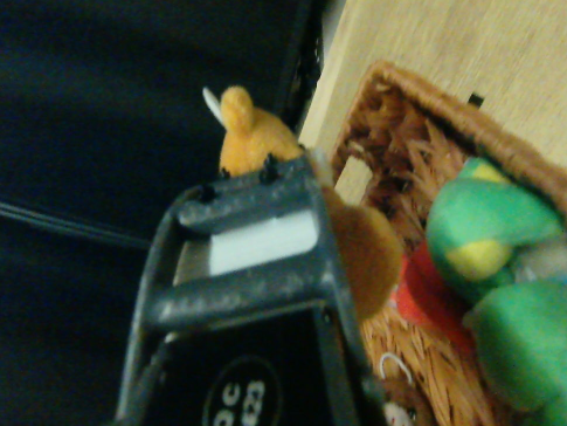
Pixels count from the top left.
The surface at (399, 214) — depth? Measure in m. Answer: 0.292 metres or so.
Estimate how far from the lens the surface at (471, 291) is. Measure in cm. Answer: The surface at (471, 291) sits about 16.6 centimetres away.
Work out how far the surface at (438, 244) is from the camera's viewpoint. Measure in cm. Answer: The surface at (438, 244) sits about 16.8 centimetres away.
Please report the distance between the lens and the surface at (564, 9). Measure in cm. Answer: Roughly 20.4 centimetres.
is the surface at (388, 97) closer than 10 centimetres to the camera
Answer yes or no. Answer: No.
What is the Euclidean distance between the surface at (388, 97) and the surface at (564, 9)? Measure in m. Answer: approx 0.105 metres
